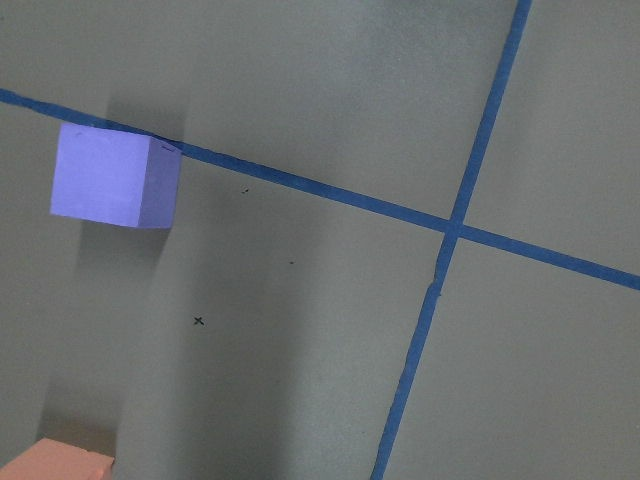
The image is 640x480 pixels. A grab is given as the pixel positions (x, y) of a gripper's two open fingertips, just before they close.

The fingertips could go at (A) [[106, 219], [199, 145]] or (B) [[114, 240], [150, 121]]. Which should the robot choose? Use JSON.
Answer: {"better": "B", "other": "finger_hits_object"}

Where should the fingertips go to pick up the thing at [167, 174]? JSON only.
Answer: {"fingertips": [[111, 234], [134, 124]]}

